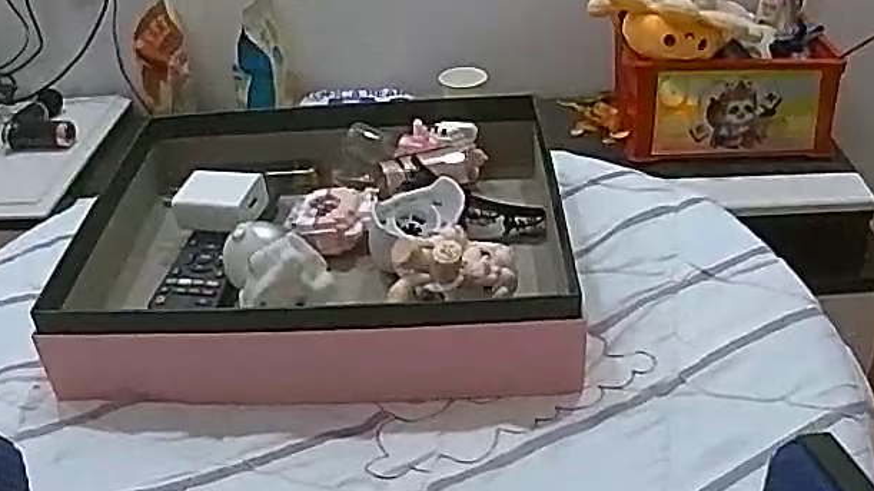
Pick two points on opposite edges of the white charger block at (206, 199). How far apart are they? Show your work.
Actual size ≈ 6.1 cm
Opposite edges: (173, 197), (268, 204)
Size in the image = √((268 - 173)² + (204 - 197)²) = 95 px
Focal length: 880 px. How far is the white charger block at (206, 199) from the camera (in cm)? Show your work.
Distance = focal length · actual size / size in the image = 880 · 6.1 / 95 = 56.5 cm
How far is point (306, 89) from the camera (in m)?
1.492
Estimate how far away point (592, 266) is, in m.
0.516
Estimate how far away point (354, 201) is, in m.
0.554
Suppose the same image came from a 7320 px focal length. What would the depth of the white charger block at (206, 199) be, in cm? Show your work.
Distance = focal length · actual size / size in the image = 7320 · 6.1 / 95 = 470.0 cm
